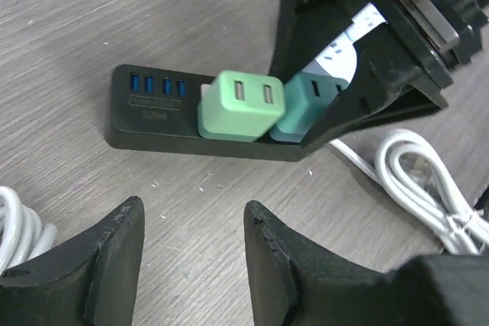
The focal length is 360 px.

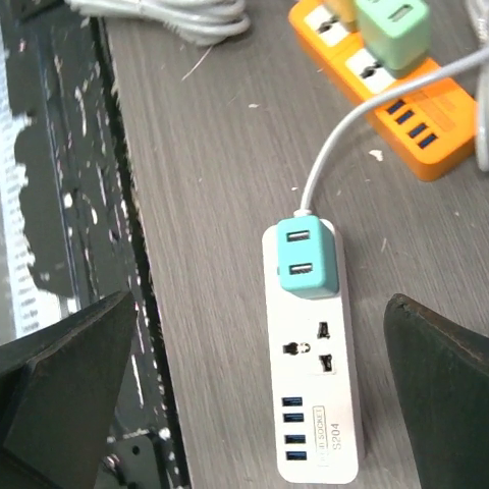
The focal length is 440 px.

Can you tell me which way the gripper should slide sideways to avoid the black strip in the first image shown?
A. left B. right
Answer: B. right
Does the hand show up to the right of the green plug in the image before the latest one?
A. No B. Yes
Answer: A. No
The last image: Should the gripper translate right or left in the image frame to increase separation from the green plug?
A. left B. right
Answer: A. left
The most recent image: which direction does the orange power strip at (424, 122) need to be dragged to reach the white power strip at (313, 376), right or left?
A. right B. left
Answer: B. left
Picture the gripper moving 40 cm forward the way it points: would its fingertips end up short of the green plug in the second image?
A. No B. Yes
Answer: A. No
